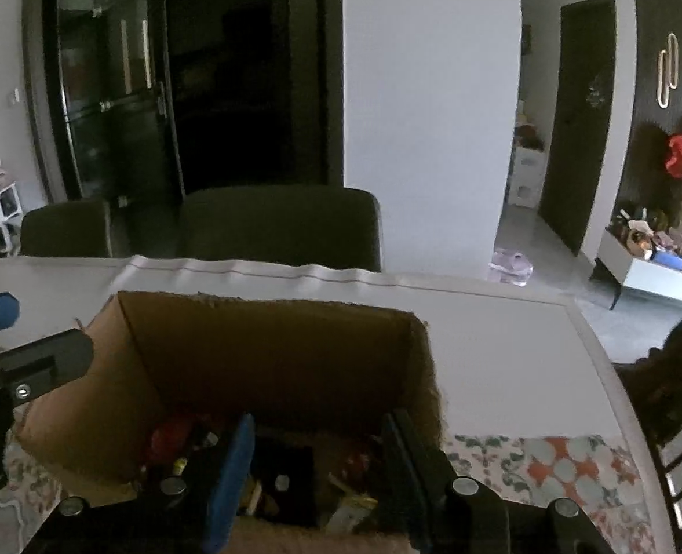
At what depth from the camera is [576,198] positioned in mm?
2376

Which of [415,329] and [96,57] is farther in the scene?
[96,57]

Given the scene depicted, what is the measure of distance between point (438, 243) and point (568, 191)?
199.5cm

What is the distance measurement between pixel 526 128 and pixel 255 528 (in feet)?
12.456

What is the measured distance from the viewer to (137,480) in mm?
235

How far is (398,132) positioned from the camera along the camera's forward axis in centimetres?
116.3

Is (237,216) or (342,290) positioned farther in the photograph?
(237,216)

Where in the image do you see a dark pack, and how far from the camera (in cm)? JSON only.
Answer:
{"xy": [284, 482], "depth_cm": 24.2}

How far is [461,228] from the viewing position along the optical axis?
4.344 ft

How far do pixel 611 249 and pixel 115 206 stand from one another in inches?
113.97

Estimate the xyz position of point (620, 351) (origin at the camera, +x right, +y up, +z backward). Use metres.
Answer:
(1.518, -0.336, -1.458)

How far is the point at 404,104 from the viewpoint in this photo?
43.57 inches

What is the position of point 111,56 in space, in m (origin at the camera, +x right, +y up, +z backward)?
(-1.000, 1.054, -1.146)

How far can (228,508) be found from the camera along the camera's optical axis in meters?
0.071

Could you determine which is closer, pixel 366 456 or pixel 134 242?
pixel 366 456

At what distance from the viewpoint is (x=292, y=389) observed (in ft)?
0.895

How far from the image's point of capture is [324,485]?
0.252 metres

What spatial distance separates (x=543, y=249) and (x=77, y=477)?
2892 millimetres
